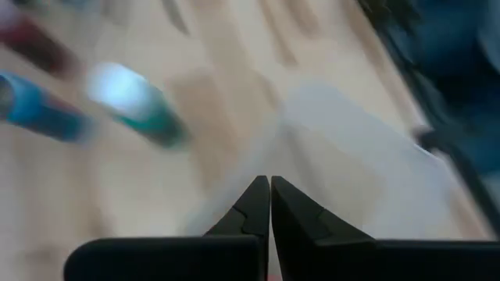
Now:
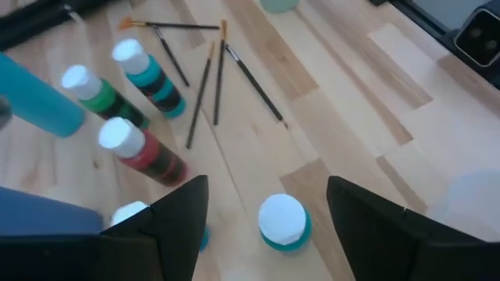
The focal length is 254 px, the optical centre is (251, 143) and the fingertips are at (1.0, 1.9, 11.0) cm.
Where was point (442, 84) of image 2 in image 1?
[336, 23]
